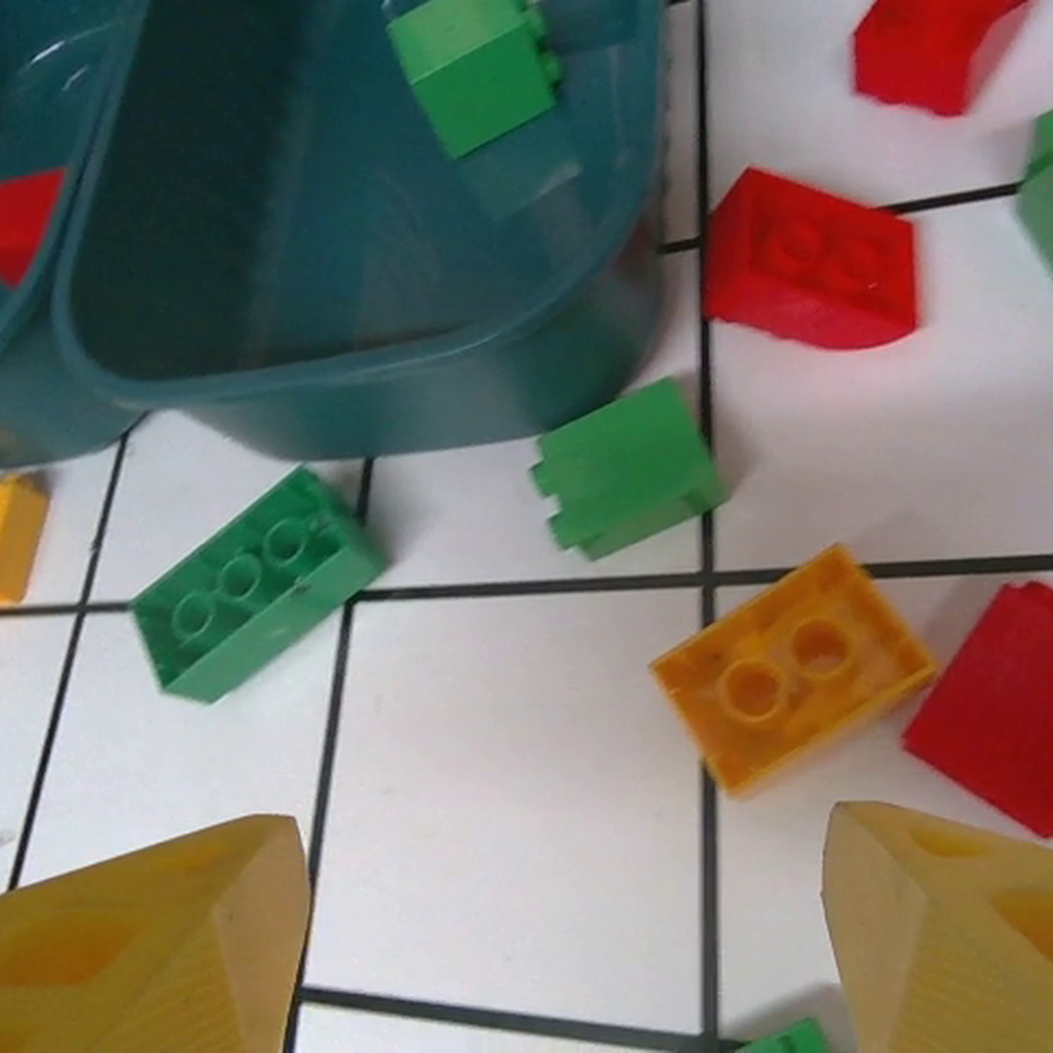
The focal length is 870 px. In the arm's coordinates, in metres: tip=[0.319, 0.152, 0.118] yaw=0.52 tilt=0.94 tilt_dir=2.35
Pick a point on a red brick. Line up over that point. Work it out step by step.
Red brick: at (1036, 707)
Going straight down, the gripper lands at: (723, 895)
Gap right in the image ≈ 0.066 m
Gap up in the image ≈ 0.030 m
Image right, in the arm's axes = (cos(yaw), sin(yaw)) = (cos(0.52), sin(0.52)) = (0.868, 0.497)
Image up, in the arm's axes = (-sin(yaw), cos(yaw)) = (-0.497, 0.868)
Move = gap right × image right + gap up × image up = 0.066 × (0.868, 0.497) + 0.030 × (-0.497, 0.868) = (0.042, 0.059) m
Goal = tip + move = (0.319, 0.152) + (0.042, 0.059) = (0.361, 0.211) m
Distance to move = √(0.042² + 0.059²) = 0.072 m
Already lined up (within 0.02 m)? 0.072 ≥ 0.02, so no
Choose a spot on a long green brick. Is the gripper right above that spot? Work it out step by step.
Long green brick: at (257, 582)
Going straight down, the gripper lands at: (723, 895)
Gap right in the image ≈ -0.110 m
Gap up in the image ≈ 0.078 m
Image right, in the arm's axes = (cos(yaw), sin(yaw)) = (cos(0.52), sin(0.52)) = (0.868, 0.497)
Image up, in the arm's axes = (-sin(yaw), cos(yaw)) = (-0.497, 0.868)
Move = gap right × image right + gap up × image up = -0.110 × (0.868, 0.497) + 0.078 × (-0.497, 0.868) = (-0.134, 0.013) m
Goal = tip + move = (0.319, 0.152) + (-0.134, 0.013) = (0.185, 0.165) m
Distance to move = √((-0.134)² + 0.013²) = 0.135 m
Lined up (within 0.02 m)? 0.135 ≥ 0.02, so no
